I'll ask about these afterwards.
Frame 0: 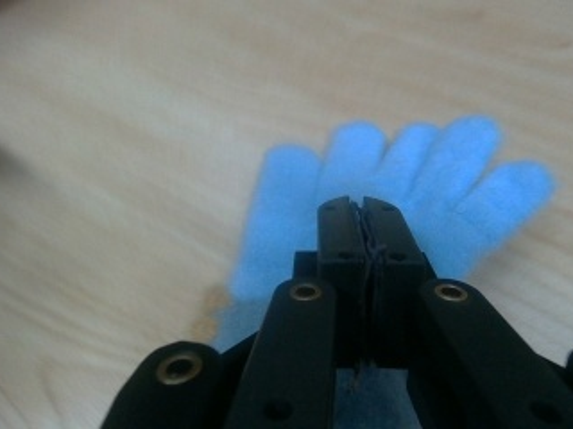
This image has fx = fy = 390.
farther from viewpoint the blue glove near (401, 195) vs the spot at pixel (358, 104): The spot at pixel (358, 104).
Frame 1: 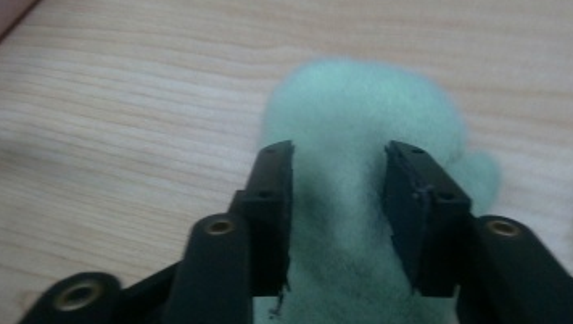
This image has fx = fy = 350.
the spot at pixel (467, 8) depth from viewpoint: 15.8 centimetres.
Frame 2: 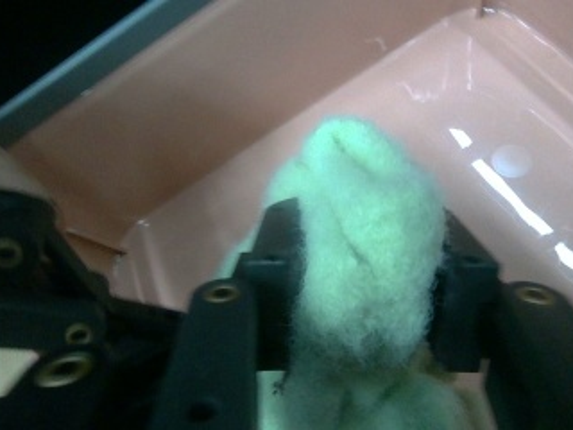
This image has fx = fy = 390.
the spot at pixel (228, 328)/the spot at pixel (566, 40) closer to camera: The spot at pixel (228, 328).
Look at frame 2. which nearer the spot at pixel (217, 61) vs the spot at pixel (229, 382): The spot at pixel (229, 382).
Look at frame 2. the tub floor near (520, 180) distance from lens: 15.8 centimetres.
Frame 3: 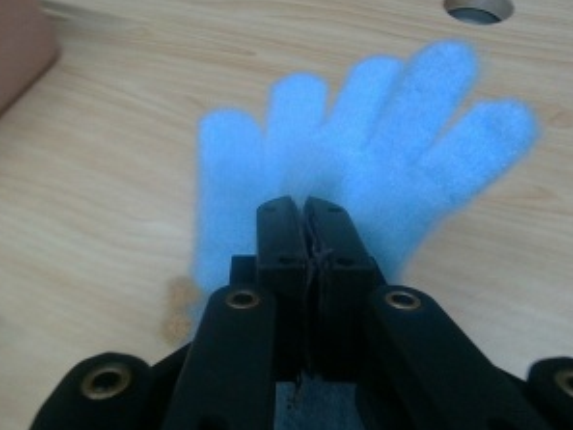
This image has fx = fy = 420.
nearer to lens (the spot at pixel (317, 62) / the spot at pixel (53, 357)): The spot at pixel (53, 357).
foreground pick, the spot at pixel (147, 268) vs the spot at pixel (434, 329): The spot at pixel (434, 329).
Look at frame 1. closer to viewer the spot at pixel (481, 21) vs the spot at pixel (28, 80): The spot at pixel (481, 21).
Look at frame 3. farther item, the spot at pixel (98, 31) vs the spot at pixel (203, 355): The spot at pixel (98, 31).
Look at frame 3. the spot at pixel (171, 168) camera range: 25.2 centimetres.
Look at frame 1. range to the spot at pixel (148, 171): 14.3 centimetres.
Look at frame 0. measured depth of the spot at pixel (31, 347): 12.1 centimetres.
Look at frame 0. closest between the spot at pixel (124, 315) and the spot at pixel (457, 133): The spot at pixel (124, 315).
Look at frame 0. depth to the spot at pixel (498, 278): 11.9 centimetres.
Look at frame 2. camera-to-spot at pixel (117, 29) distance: 14.7 centimetres.
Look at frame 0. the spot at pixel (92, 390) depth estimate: 11.3 centimetres.
